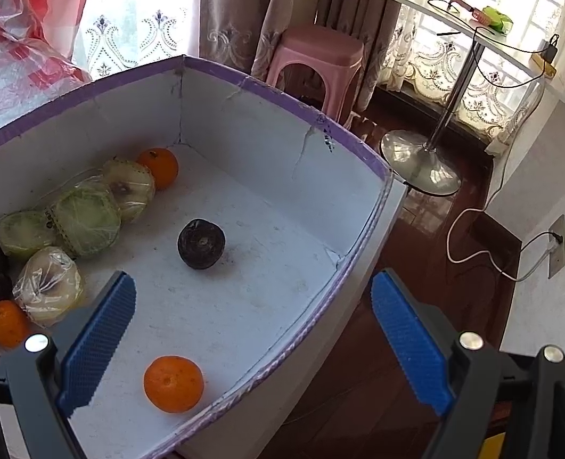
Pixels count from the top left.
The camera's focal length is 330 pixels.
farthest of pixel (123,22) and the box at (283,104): pixel (123,22)
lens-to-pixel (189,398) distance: 19.1 cm
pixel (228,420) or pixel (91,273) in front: pixel (228,420)
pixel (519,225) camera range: 111.0 cm
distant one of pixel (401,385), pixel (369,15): pixel (369,15)
